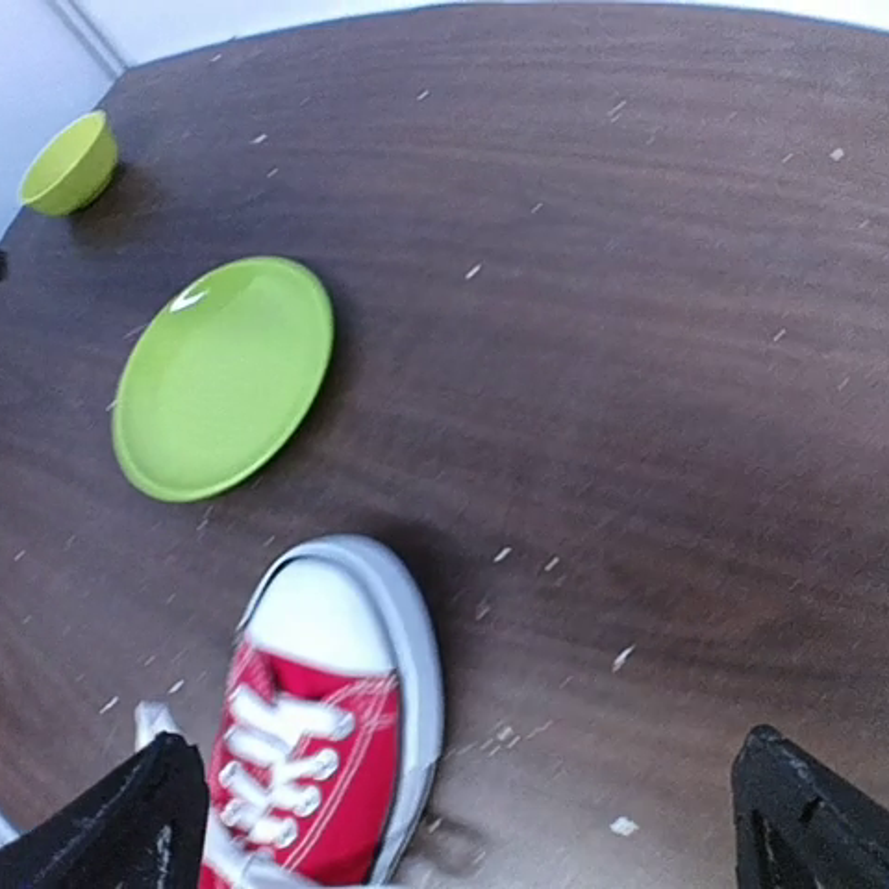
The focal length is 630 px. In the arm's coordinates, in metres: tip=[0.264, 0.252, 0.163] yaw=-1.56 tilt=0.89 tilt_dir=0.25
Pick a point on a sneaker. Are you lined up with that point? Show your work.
Sneaker: pixel (326, 751)
Going straight down, the gripper lands at: (582, 739)
Error right in the image ≈ -0.087 m
Error up in the image ≈ -0.002 m
Image right, in the arm's axes = (cos(yaw), sin(yaw)) = (cos(-1.56), sin(-1.56)) = (0.011, -1.000)
Image up, in the arm's axes = (-sin(yaw), cos(yaw)) = (1.000, 0.011)
Move = error right × image right + error up × image up = -0.087 × (0.011, -1.000) + (-0.002) × (1.000, 0.011) = (-0.003, 0.087) m
Goal = tip + move = (0.264, 0.252) + (-0.003, 0.087) = (0.261, 0.339) m
Length of the move = √((-0.003)² + 0.087²) = 0.087 m
Lined up (within 0.02 m)? 0.087 ≥ 0.02, so no
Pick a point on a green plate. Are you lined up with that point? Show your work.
Green plate: pixel (223, 371)
Going straight down, the gripper lands at: (582, 739)
Error right in the image ≈ -0.184 m
Error up in the image ≈ 0.197 m
Image right, in the arm's axes = (cos(yaw), sin(yaw)) = (cos(-1.56), sin(-1.56)) = (0.011, -1.000)
Image up, in the arm's axes = (-sin(yaw), cos(yaw)) = (1.000, 0.011)
Move = error right × image right + error up × image up = -0.184 × (0.011, -1.000) + 0.197 × (1.000, 0.011) = (0.195, 0.186) m
Goal = tip + move = (0.264, 0.252) + (0.195, 0.186) = (0.459, 0.438) m
Length of the move = √(0.195² + 0.186²) = 0.269 m
Lined up (within 0.02 m)? 0.269 ≥ 0.02, so no
